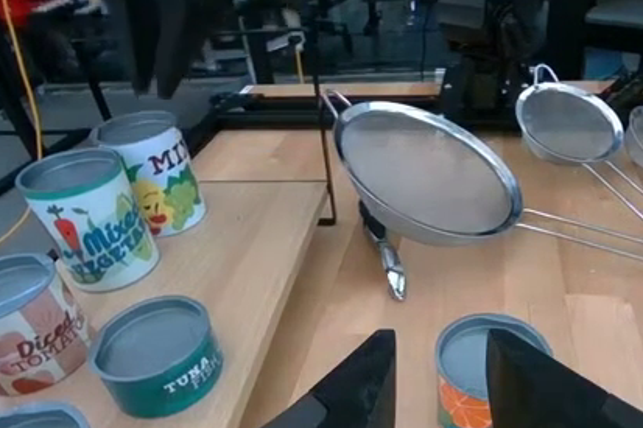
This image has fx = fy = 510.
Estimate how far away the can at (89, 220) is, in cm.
34.8
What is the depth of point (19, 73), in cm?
224.8
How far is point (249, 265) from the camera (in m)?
0.378
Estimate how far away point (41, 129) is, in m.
2.777
